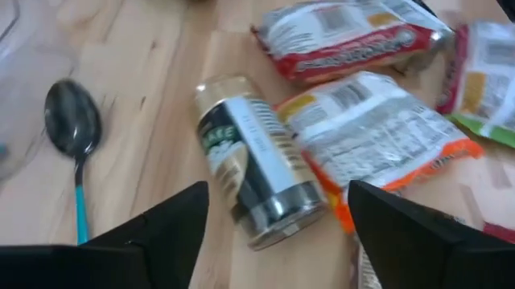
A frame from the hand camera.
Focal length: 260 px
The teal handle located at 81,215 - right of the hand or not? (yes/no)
no
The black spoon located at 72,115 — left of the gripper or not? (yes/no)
yes
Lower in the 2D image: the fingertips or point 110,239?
point 110,239
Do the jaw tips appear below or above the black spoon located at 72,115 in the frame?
below
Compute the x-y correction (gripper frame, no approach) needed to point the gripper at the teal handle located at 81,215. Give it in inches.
5.4 left, 2.1 down
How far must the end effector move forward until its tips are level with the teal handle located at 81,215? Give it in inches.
2.3
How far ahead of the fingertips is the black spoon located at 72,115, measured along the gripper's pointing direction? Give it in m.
0.103
